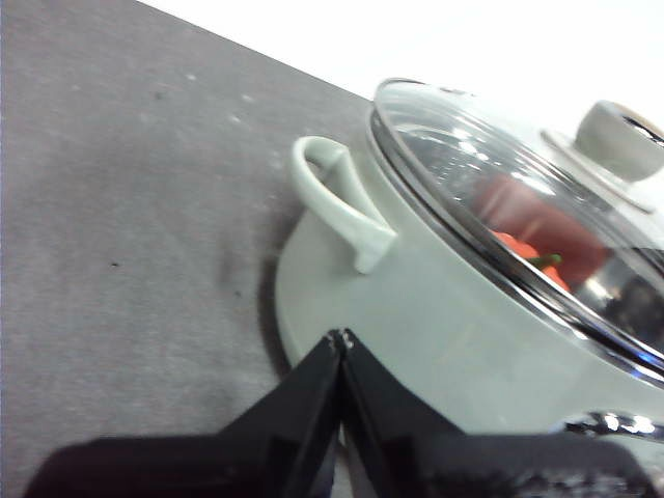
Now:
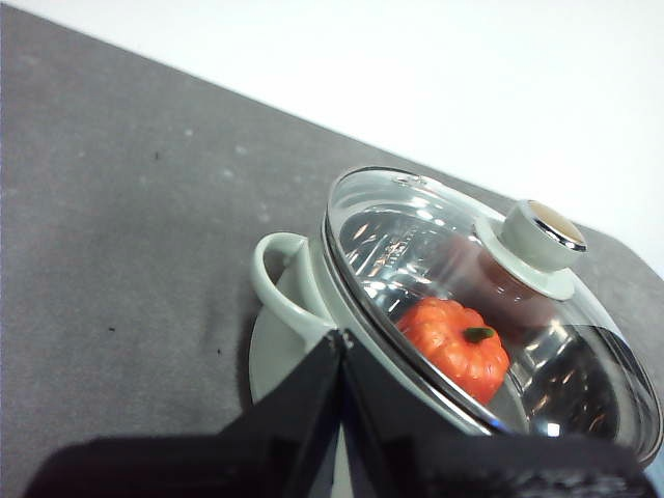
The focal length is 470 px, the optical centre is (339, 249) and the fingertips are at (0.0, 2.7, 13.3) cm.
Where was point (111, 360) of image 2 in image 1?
[115, 297]
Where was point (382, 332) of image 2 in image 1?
[458, 233]
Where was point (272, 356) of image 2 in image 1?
[309, 286]
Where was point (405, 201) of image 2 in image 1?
[446, 131]
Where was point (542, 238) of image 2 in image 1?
[631, 136]
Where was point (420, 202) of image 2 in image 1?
[461, 134]
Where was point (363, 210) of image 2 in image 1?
[407, 131]
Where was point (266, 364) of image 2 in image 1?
[300, 296]
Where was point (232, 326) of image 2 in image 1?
[251, 268]
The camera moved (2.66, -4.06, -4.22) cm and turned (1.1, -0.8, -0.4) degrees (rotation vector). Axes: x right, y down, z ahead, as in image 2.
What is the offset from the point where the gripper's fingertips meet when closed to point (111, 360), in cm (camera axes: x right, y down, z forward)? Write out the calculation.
Match in image 1: (115, 297)
Lens distortion: small
Without the rotation = (115, 297) rotated by (-1.1, 0.8, 0.4) degrees = (122, 304)
Shift in y = 304 - 360 = -56 px
Pixels from centre = 304 - 249 = 55 px
Depth = (focal length · move down - pixels from centre · move ahead) / shift = (470 · (-4.06) - 55 · (-4.22)) / (-56) = (-1908.2 - (-232.1)) / (-56) = -1676.1 / (-56) = 29.9 cm
Right of the camera = (x - centre x) · depth / focal length = (111 - 339) · 29.9 / 470 = -14.5 cm
Down from the camera = (y - centre y) · depth / focal length = (360 - 249) · 29.9 / 470 = 7.1 cm
From the fingertips = (right, down, depth) - fingertips = (-14.5, 7.1, 29.9) - (0.0, 2.7, 13.3) = (-14.5, 4.4, 16.6) cm
If I closed now, would that point be between the fingertips? no
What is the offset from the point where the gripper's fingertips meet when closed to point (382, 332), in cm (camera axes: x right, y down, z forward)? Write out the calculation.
Match in image 1: (458, 233)
Lens distortion: small
Without the rotation = (458, 233) rotated by (-1.1, 0.8, 0.4) degrees = (465, 243)
Shift in y = 243 - 332 = -89 px
Pixels from centre = 243 - 249 = -6 px
Depth = (focal length · move down - pixels from centre · move ahead) / shift = (470 · (-4.06) - (-6) · (-4.22)) / (-89) = (-1908.2 - 25.32) / (-89) = -1933.52 / (-89) = 21.7 cm
Right of the camera = (x - centre x) · depth / focal length = (382 - 339) · 21.7 / 470 = 2.0 cm
Down from the camera = (y - centre y) · depth / focal length = (332 - 249) · 21.7 / 470 = 3.8 cm
From the fingertips = (right, down, depth) - fingertips = (2.0, 3.8, 21.7) - (0.0, 2.7, 13.3) = (2.0, 1.1, 8.4) cm
If I closed now, would that point be between the fingertips? no
